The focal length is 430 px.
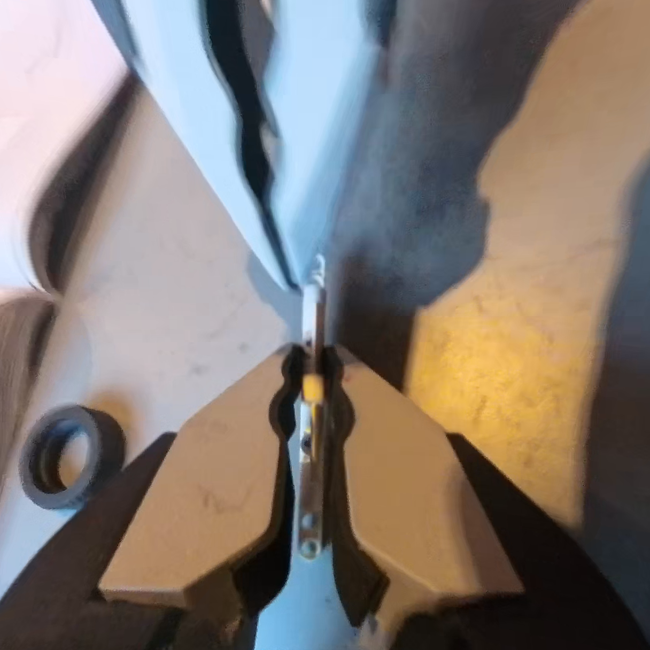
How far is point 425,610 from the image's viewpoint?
0.06m

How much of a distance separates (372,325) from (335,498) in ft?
0.30

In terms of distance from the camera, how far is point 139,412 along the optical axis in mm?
179

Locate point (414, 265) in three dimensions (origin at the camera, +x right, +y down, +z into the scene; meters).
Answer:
(0.032, -0.019, 0.165)

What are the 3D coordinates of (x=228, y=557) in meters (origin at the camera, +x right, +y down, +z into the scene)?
(-0.015, 0.037, 0.063)

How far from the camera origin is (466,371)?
0.469ft

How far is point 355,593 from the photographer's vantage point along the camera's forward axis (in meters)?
0.07

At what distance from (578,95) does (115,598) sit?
205 millimetres

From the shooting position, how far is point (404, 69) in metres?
0.21

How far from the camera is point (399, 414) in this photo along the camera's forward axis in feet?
0.32

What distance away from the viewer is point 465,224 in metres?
0.17

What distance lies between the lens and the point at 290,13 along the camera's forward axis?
10.0 centimetres

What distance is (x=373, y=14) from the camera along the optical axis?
96 mm

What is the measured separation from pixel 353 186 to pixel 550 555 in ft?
0.52

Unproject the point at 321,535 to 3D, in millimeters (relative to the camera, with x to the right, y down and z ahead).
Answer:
(-1, 64, 120)
